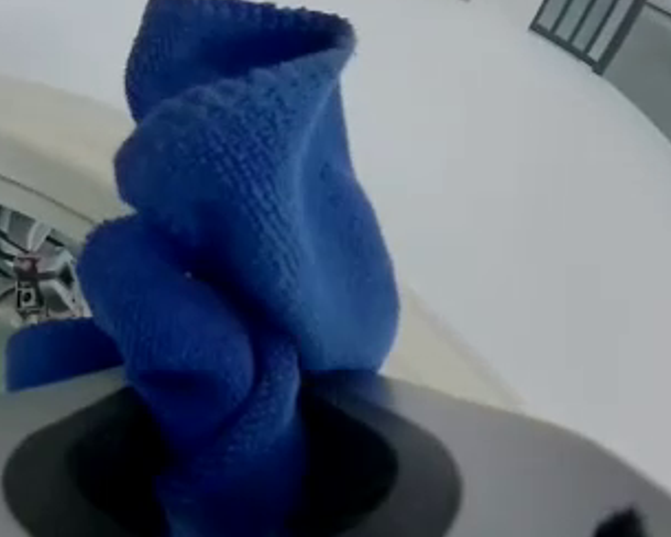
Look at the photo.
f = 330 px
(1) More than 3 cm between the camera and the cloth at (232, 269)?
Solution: yes
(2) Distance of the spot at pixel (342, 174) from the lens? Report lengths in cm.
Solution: Roughly 9.0 cm from the viewpoint.
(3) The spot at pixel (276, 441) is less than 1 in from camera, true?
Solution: no
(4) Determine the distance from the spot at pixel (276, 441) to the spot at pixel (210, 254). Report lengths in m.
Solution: I'd say 0.050 m.
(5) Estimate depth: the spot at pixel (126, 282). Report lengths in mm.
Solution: Approximately 66 mm.
